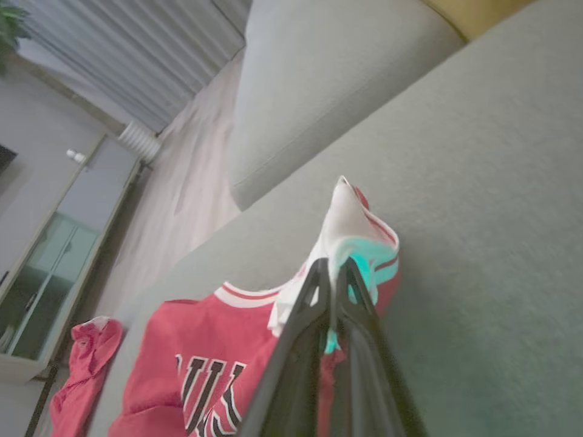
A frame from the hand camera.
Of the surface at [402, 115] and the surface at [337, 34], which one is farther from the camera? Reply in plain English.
Looks like the surface at [337, 34].
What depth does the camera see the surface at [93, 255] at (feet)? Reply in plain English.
About 7.7 ft from the camera.
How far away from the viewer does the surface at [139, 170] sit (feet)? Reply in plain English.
About 11.4 ft from the camera.
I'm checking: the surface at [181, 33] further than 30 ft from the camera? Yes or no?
No.
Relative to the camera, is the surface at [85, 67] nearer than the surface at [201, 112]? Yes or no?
No.
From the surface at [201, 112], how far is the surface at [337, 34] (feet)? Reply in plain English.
Around 8.9 ft.
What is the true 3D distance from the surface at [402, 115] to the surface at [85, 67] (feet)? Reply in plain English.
About 14.1 ft apart.
